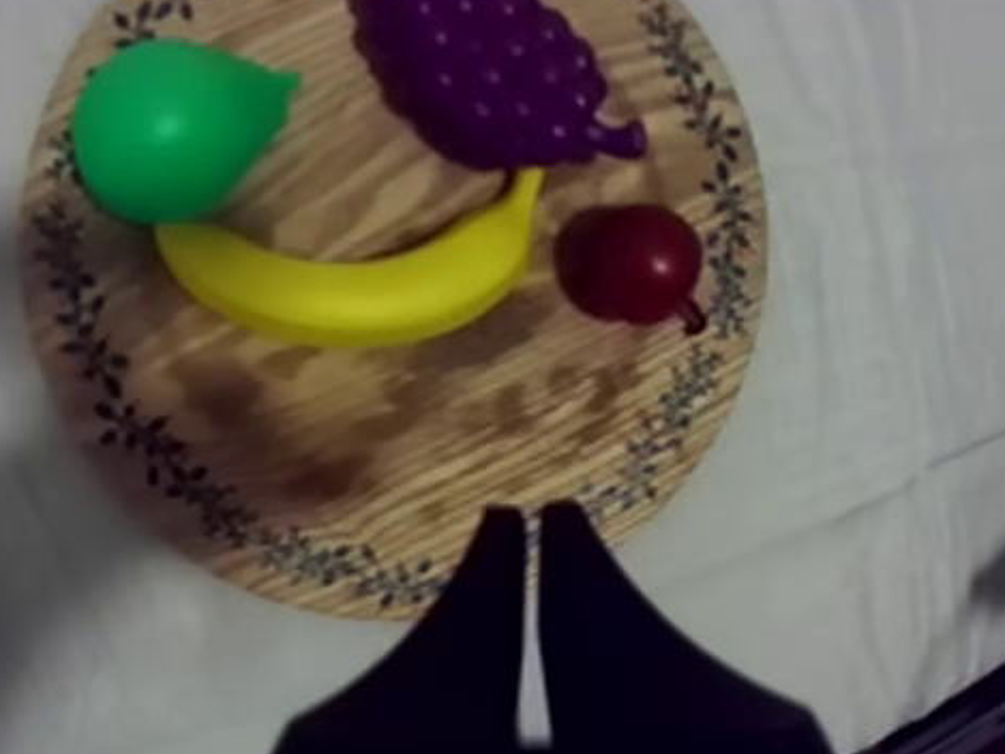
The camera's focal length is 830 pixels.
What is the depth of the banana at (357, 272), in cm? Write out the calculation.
Physical span ~ 13.1 cm
Edges: (196, 297), (529, 247)
Apparent span = sqrt((529 - 196)**2 + (297 - 247)**2) = 337 px
Distance = focal length * physical span / apparent span = 830 * 13.1 / 337 = 32.3 cm
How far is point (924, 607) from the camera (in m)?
0.442
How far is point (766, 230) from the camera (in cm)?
38.2
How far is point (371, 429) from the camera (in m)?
0.342
